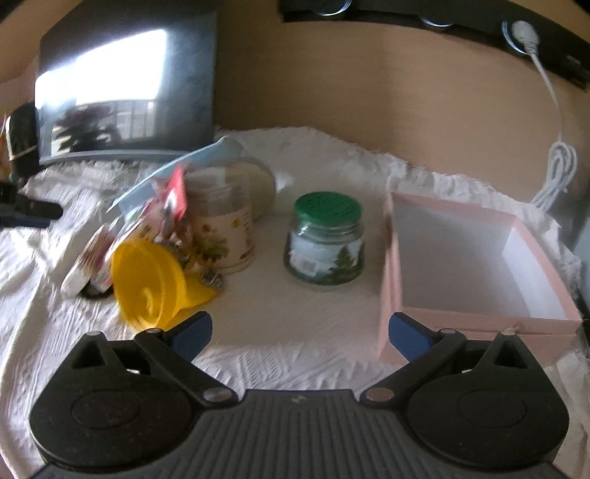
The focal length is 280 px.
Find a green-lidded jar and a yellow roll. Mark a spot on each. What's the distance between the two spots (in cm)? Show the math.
Green-lidded jar: at (324, 239), depth ~ 24.0 cm
Yellow roll: at (146, 284), depth ~ 23.6 cm
Gap across the image ~ 17.4 cm
Depth gap = 24.0 - 23.6 = 0.4 cm
Total distance = sqrt(gap across the image**2 + depth gap**2) = sqrt(17.4**2 + 0.4**2) = 17.4 cm
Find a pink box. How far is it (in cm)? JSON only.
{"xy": [479, 316], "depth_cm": 15.9}
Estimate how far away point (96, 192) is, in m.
0.359
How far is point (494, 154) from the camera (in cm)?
31.1
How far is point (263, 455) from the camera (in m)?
0.038
